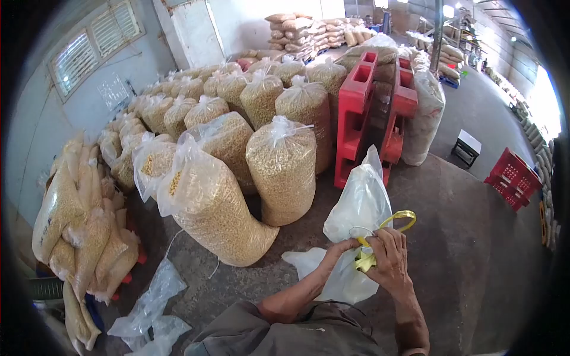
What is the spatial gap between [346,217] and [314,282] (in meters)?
0.168

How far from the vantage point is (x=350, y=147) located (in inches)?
47.72

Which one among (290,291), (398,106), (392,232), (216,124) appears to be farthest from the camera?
(216,124)

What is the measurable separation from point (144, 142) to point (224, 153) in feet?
2.379

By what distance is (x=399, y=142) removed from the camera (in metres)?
1.165

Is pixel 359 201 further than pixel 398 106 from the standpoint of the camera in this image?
No

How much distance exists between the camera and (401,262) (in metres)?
0.299

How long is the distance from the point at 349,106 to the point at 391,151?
0.489m

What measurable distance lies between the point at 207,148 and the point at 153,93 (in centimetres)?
298.4

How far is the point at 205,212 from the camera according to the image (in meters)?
0.790

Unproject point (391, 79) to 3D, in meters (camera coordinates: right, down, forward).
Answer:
(1.302, -1.225, 1.752)

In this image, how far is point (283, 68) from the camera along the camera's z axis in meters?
1.707

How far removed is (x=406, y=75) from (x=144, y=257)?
3.254 meters

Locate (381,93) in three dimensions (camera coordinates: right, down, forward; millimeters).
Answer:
(1150, -1039, 1836)

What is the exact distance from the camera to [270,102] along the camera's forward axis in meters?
1.521

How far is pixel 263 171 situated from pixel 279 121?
0.302 meters

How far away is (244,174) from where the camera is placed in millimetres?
1396

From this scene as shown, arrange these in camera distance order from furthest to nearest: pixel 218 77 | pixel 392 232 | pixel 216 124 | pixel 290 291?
pixel 218 77, pixel 216 124, pixel 290 291, pixel 392 232

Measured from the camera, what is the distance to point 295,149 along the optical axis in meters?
1.013

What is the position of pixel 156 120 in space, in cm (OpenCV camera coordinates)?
(-175.5, -79.0, 191.2)

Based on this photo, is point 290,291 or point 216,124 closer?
point 290,291

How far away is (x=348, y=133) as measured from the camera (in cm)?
131.1

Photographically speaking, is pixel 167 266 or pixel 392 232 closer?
pixel 392 232
